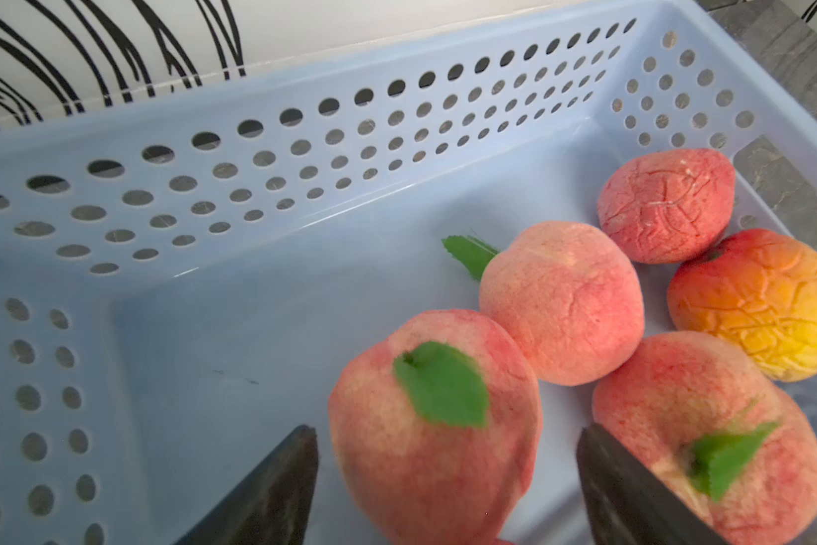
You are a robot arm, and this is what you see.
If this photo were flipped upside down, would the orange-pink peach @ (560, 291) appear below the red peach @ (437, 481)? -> yes
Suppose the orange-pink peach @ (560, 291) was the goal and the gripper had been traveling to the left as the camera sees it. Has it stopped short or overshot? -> overshot
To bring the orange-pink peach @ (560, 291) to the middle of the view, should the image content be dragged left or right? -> left
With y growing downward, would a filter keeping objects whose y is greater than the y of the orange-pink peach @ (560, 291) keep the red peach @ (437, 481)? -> yes
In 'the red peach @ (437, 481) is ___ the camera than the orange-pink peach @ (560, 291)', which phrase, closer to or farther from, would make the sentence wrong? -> farther from
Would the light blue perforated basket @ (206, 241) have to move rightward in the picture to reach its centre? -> yes
